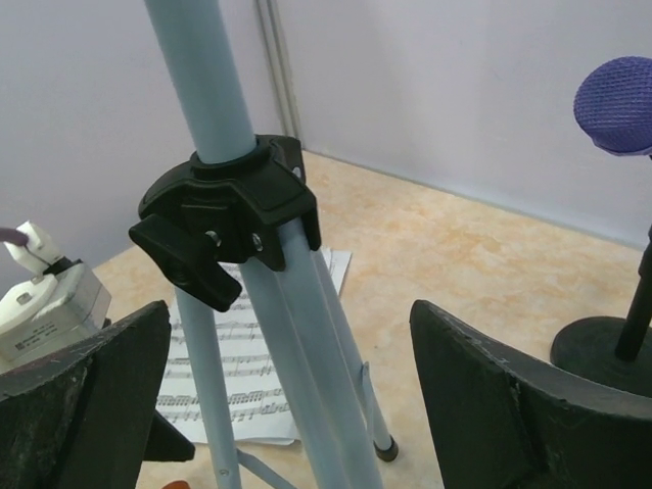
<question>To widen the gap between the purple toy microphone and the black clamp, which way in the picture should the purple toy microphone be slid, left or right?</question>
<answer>Right.</answer>
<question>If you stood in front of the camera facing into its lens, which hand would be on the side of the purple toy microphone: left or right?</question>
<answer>Left.</answer>
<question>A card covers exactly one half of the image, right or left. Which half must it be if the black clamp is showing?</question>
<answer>Right.</answer>
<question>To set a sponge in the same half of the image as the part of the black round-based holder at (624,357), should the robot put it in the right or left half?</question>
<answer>Right.</answer>
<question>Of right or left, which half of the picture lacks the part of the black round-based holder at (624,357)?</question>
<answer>Left.</answer>
